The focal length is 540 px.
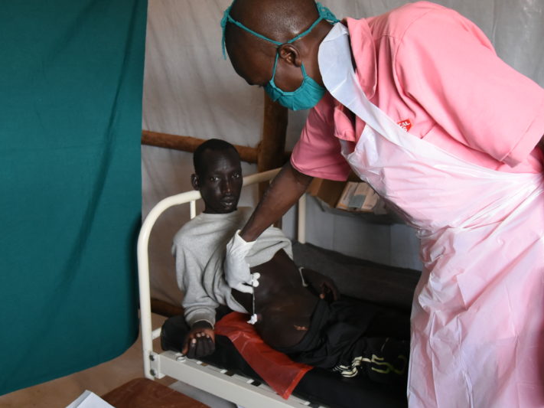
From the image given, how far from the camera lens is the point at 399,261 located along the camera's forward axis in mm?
2324

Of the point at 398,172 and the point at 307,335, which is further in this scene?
the point at 307,335

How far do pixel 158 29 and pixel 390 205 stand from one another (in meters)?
2.05

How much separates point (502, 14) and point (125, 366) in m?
2.26

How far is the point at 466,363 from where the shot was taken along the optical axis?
116 cm

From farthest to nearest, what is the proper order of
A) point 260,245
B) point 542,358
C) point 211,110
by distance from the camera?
point 211,110 > point 260,245 > point 542,358

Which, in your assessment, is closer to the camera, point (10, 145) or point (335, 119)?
point (335, 119)

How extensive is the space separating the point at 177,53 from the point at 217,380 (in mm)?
1754

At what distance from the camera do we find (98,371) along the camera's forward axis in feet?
8.67

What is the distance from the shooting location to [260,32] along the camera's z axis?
1.08 meters

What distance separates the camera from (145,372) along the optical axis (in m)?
1.92

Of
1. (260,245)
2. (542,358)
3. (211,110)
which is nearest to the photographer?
(542,358)

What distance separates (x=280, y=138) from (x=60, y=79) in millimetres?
1007

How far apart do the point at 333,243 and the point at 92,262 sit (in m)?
1.09

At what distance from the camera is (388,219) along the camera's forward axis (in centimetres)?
224

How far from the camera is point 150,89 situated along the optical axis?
119 inches

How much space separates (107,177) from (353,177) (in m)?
1.02

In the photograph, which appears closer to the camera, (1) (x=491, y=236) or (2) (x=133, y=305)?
(1) (x=491, y=236)

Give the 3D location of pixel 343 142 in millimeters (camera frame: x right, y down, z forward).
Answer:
(161, -139, 1221)

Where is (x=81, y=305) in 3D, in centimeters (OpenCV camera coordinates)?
(-73, 38, 204)

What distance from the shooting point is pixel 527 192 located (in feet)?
3.55

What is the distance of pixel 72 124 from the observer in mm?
1874

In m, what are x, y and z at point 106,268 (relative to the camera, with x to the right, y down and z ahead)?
(-0.64, 0.25, 2.08)
